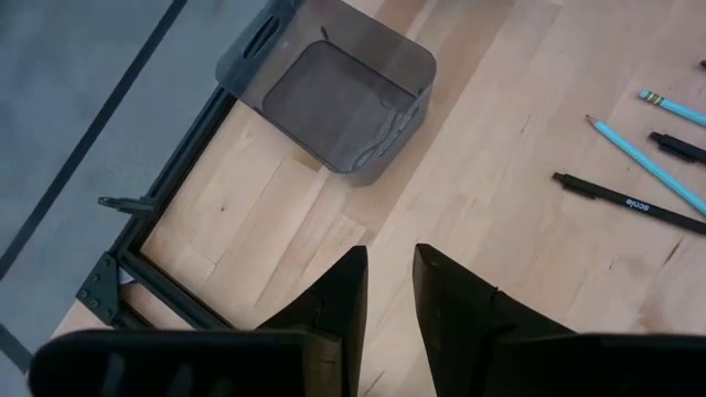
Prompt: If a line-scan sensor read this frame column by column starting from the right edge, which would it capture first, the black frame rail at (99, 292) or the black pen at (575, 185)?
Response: the black pen

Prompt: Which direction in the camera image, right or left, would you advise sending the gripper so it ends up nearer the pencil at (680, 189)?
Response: right

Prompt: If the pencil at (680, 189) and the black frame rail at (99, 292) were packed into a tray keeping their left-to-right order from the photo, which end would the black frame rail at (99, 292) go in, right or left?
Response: left

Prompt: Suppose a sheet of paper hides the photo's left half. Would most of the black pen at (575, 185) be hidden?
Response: no

